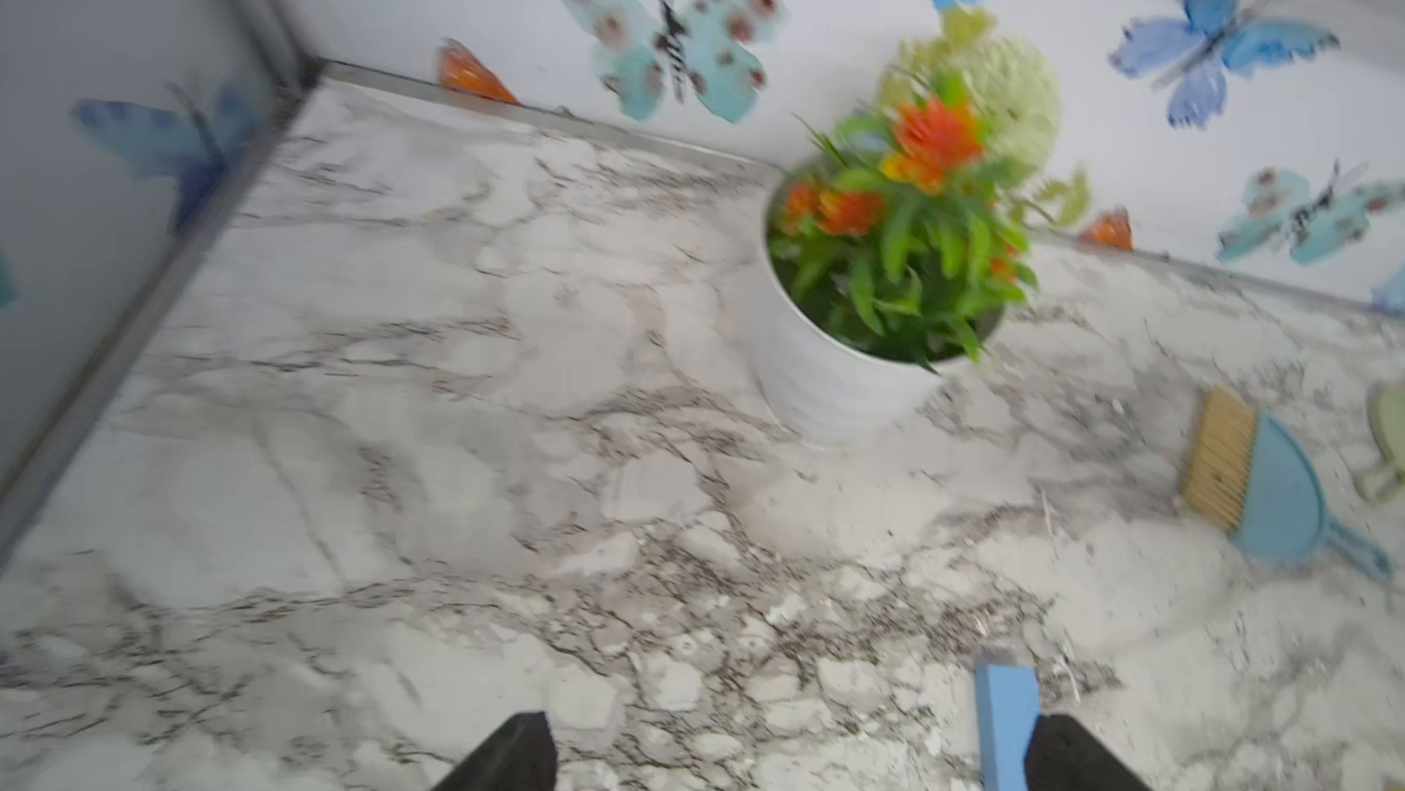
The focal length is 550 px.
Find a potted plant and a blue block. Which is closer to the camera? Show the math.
Potted plant: pixel (896, 242), depth: about 18.2 cm
Blue block: pixel (1005, 685), depth: about 29.5 cm
Comparison: 18.2 < 29.5
Closer to the camera: potted plant
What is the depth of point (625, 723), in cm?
26.6
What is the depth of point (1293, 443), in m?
0.42
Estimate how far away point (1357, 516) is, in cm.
41.8
